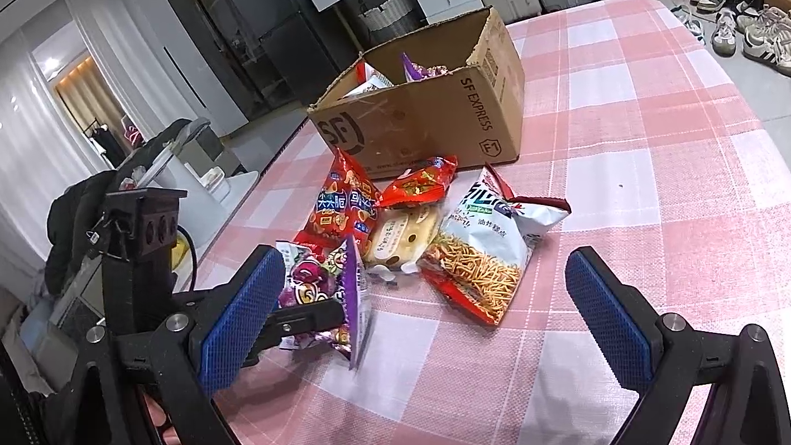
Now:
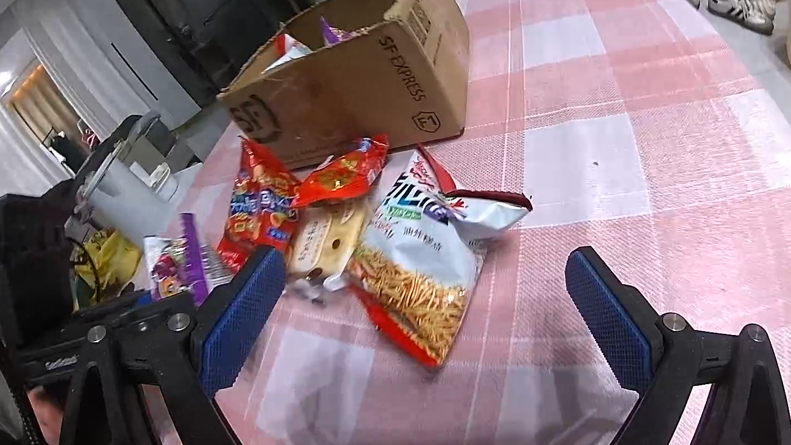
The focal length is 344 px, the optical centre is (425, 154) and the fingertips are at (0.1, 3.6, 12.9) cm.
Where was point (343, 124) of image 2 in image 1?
[421, 144]
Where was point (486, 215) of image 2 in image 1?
[538, 213]
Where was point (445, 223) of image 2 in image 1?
[509, 217]
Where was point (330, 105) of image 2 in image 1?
[412, 128]
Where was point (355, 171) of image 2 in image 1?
[434, 181]
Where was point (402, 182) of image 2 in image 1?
[477, 188]
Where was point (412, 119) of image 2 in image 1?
[479, 144]
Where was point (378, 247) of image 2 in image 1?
[456, 234]
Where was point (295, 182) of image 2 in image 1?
[375, 189]
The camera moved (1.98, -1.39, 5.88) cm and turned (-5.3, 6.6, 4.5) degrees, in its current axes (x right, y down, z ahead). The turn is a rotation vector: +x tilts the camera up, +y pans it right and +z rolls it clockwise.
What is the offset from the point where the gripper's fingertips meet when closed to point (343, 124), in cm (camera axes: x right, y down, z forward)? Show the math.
Match in image 1: (421, 144)
Lens distortion: small
Without the rotation = (421, 144) rotated by (5.3, -6.6, -4.5) degrees = (379, 114)
Parallax in x = 379 - 343 = 36 px
Pixels from centre = 379 - 425 = -46 px
Depth = (focal length * move right - pixels from centre * move ahead) / parallax = (344 * 1.98 - (-46) * 5.88) / 36 = (681.12 - (-270.48)) / 36 = 951.6 / 36 = 26.4 cm
Right of the camera = (x - centre x) * depth / focal length = (343 - 425) * 26.4 / 344 = -6.3 cm
Down from the camera = (y - centre y) * depth / focal length = (124 - 154) * 26.4 / 344 = -2.3 cm
From the fingertips = (right, down, depth) - fingertips = (-6.3, -2.3, 26.4) - (0.1, 3.6, 12.9) = (-6.4, -5.9, 13.5) cm
Between the fingers? no
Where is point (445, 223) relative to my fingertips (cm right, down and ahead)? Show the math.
Match in image 1: (509, 217)
Lens distortion: small
Without the rotation = (509, 217) rotated by (5.3, -6.6, -4.5) degrees = (471, 179)
Parallax in y = 179 - 223 = -44 px
Pixels from centre = 179 - 154 = 25 px
Depth = (focal length * move down - pixels from centre * move ahead) / parallax = (344 * (-1.39) - 25 * 5.88) / (-44) = (-478.16 - 147) / (-44) = -625.16 / (-44) = 14.2 cm
Right of the camera = (x - centre x) * depth / focal length = (445 - 425) * 14.2 / 344 = 0.8 cm
Down from the camera = (y - centre y) * depth / focal length = (223 - 154) * 14.2 / 344 = 2.8 cm
From the fingertips = (right, down, depth) - fingertips = (0.8, 2.8, 14.2) - (0.1, 3.6, 12.9) = (0.7, -0.8, 1.3) cm
Between the fingers? maybe
